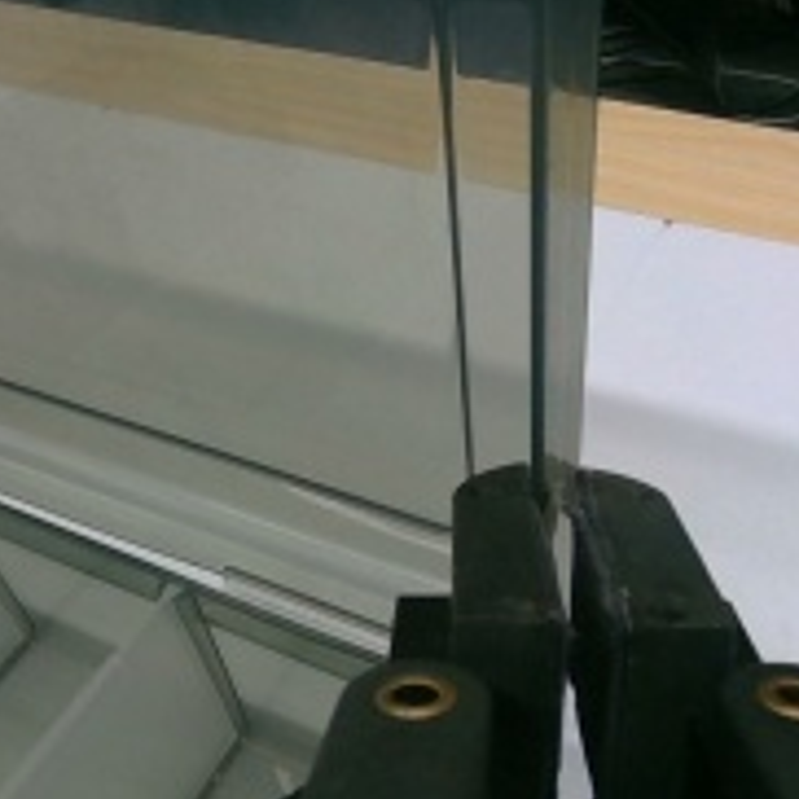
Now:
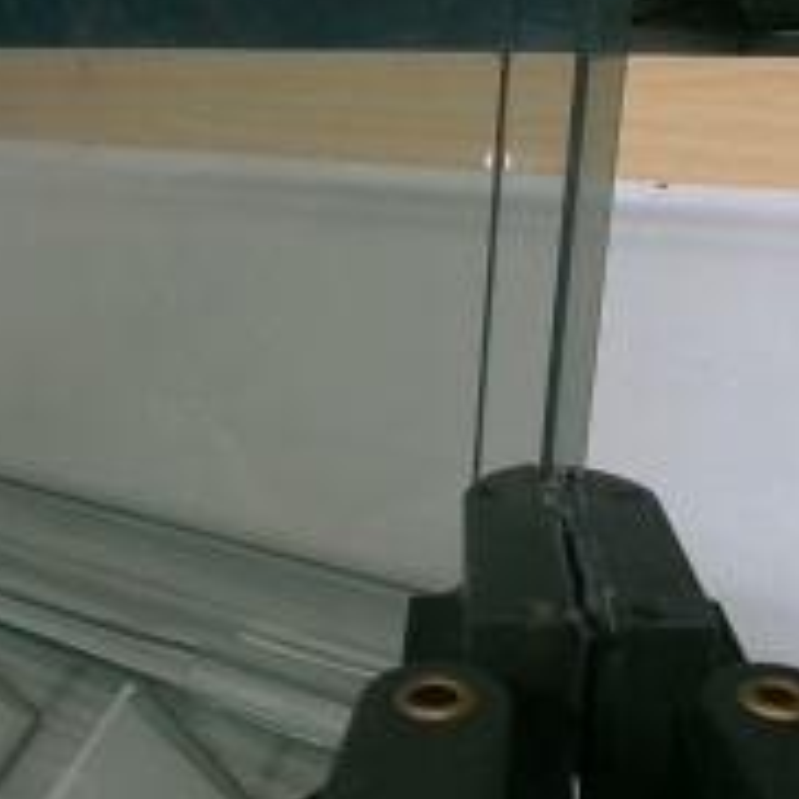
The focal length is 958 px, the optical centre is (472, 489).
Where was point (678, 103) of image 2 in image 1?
[675, 153]
